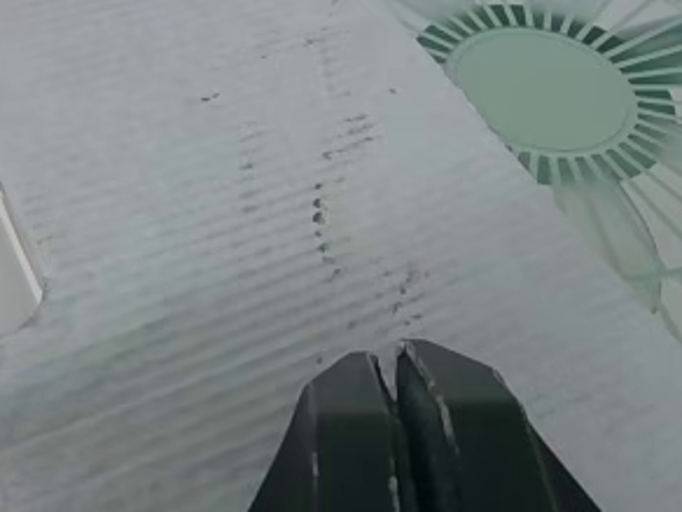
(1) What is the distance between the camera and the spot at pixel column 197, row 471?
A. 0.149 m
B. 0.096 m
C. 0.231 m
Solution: B.
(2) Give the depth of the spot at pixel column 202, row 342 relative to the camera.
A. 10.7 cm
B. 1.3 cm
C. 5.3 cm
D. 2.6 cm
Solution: A.
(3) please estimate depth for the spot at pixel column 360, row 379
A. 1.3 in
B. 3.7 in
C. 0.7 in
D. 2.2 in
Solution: B.
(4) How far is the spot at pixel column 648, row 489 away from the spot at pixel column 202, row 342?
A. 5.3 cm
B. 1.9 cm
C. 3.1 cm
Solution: A.
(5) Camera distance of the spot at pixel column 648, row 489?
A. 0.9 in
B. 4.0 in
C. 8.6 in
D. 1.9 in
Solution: B.
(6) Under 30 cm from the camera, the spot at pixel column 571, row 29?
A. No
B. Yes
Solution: B.
